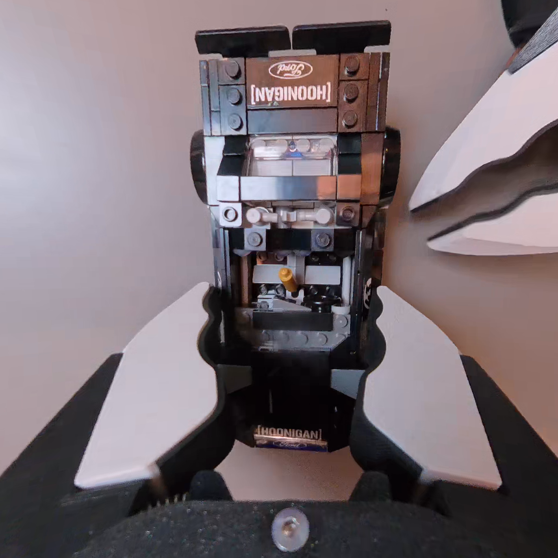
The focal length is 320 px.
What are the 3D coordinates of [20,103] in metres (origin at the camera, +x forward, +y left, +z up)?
(0.131, 0.095, 0.063)

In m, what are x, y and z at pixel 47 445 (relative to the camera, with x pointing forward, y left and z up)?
(0.064, 0.046, -0.034)

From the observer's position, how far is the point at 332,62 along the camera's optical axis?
113 mm

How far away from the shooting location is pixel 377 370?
0.081m

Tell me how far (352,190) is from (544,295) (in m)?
0.181

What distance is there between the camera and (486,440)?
6.2 cm

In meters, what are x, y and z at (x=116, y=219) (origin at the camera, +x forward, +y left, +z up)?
(0.143, 0.069, 0.024)

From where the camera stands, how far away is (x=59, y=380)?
14.7 cm

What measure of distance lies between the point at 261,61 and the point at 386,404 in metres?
0.116

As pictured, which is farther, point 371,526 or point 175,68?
point 175,68

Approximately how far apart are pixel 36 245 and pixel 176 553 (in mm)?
137

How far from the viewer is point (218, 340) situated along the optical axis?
13.1 centimetres

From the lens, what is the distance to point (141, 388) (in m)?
0.077

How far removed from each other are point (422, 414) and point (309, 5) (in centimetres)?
16.6

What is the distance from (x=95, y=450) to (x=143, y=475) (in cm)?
1.2

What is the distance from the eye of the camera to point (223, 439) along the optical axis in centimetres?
7.2

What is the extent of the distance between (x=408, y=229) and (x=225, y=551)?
0.542 ft

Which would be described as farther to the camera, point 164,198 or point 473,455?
point 164,198

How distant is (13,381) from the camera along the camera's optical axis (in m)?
0.143

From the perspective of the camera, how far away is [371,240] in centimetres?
12.1
